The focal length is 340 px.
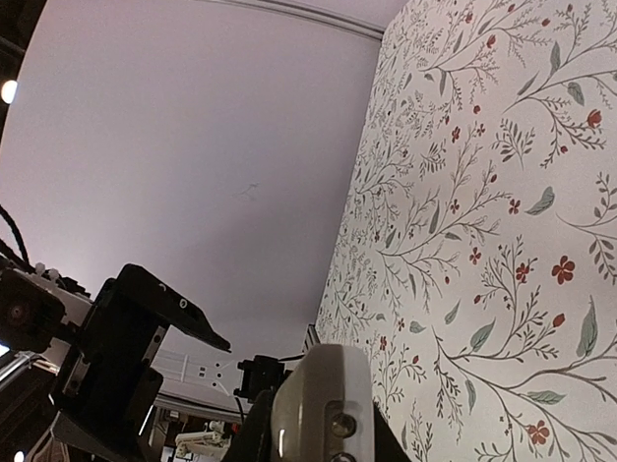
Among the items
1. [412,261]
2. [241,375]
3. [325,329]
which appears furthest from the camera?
[325,329]

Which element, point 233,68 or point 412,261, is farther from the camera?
point 233,68

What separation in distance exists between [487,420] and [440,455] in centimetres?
6.3

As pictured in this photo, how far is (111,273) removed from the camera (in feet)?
2.339

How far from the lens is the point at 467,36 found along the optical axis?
0.304m

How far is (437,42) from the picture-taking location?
15.09 inches

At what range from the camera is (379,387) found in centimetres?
35.5

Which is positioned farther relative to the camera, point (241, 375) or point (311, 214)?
point (311, 214)

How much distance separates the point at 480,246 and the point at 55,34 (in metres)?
1.038

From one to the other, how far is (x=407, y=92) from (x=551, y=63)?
29.9 cm

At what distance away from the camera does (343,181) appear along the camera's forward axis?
2.476ft

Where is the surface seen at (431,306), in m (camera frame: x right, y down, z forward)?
(0.116, 0.071, 0.297)

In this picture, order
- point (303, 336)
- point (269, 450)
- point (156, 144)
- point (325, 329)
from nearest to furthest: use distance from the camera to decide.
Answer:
1. point (269, 450)
2. point (325, 329)
3. point (156, 144)
4. point (303, 336)

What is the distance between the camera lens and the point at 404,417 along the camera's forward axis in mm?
283

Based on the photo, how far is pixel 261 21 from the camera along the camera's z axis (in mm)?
692

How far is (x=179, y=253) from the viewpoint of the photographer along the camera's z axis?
73.1 cm

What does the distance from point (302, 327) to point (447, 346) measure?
0.563 m

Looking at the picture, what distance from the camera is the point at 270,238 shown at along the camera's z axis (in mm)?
752

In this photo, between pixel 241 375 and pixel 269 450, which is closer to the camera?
pixel 269 450

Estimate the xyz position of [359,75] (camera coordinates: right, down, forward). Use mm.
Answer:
(121, -370, 734)

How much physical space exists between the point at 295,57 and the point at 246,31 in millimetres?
136

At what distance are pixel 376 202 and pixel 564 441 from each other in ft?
1.417

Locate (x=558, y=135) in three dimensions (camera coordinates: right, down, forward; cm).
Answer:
(16.5, -6.3, 17.3)
